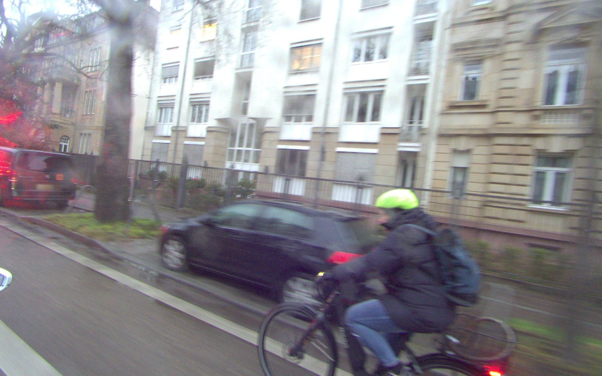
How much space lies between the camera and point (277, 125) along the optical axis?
58.5ft

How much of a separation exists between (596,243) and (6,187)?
45.0 ft

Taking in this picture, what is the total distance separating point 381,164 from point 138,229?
420 inches

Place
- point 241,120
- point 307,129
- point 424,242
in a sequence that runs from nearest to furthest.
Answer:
point 424,242
point 307,129
point 241,120

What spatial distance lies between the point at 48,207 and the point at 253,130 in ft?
42.3

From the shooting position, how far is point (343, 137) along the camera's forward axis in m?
15.9

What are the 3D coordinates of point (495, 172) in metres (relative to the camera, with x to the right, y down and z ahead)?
(7.56, -0.89, 12.09)

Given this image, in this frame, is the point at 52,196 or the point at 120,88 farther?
the point at 52,196

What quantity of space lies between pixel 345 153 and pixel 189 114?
12.6 m

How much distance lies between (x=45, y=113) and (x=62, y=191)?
27.3 metres

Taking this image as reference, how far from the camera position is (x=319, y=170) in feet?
53.0

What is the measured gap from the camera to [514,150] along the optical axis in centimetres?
1180

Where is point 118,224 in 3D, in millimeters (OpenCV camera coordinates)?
(-4474, 669, 7551)

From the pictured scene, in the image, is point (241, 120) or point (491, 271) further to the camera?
point (241, 120)

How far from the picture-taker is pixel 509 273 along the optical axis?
23.5 ft

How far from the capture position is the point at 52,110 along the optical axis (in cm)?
2934

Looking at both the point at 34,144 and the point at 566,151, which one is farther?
the point at 34,144

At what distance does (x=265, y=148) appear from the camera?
18205 millimetres

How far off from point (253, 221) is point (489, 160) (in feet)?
37.4

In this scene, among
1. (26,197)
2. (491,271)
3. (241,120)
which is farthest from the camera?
(241,120)

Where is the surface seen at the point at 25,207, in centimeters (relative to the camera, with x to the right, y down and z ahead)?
(-879, 34, 983)

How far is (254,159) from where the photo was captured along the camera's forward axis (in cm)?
2109

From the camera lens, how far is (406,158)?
582 inches
